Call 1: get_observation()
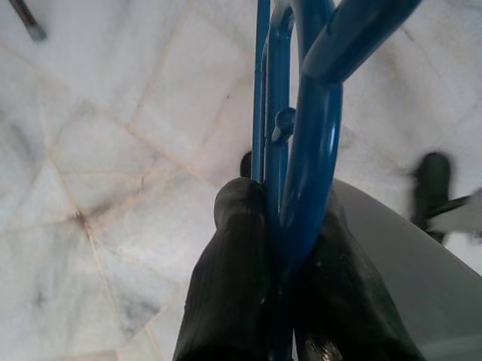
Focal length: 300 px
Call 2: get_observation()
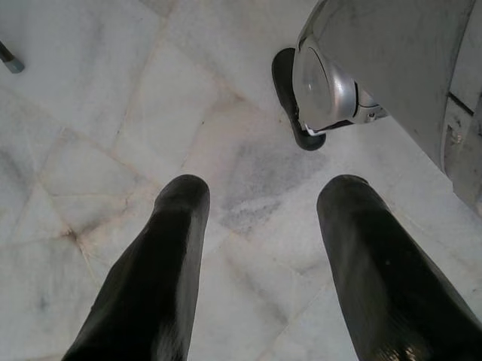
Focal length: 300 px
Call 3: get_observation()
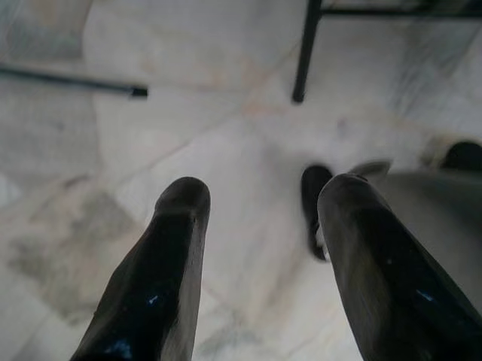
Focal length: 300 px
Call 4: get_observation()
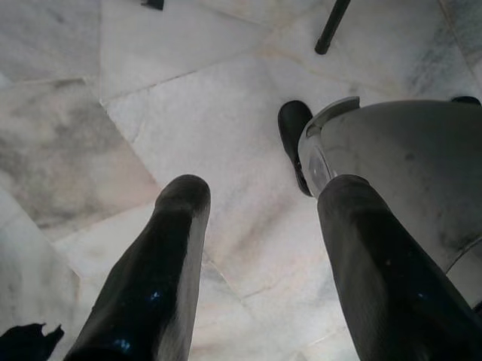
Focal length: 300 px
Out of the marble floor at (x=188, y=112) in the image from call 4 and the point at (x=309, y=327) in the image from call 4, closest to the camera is the marble floor at (x=188, y=112) in the image from call 4.
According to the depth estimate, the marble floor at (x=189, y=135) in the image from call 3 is 61.1cm from the camera.
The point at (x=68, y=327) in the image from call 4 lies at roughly 74.5cm from the camera.
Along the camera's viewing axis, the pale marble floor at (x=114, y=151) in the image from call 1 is 60.4cm out.
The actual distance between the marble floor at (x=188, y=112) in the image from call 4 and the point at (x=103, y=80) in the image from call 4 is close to 17.6cm.
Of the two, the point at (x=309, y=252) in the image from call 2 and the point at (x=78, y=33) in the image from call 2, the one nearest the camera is the point at (x=78, y=33) in the image from call 2.
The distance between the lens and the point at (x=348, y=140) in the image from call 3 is 58.6cm.
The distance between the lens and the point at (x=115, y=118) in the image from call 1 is 58.8cm.
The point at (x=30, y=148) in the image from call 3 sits 65.0cm from the camera.
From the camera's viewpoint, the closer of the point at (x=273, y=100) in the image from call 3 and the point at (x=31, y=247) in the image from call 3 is the point at (x=273, y=100) in the image from call 3.
